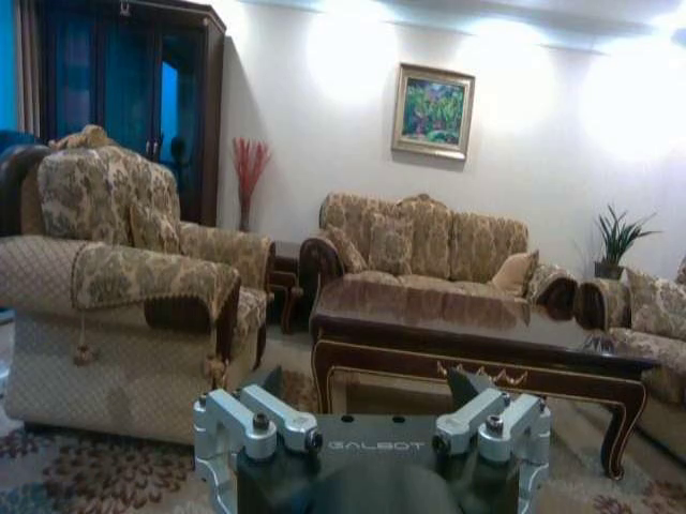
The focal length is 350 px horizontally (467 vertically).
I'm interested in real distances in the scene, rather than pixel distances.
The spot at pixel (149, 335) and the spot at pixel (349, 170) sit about 2.5 metres from each other.
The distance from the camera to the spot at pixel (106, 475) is 1.4 metres.
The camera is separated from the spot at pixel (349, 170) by 3.7 metres.
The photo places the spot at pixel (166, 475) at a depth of 1.4 metres.
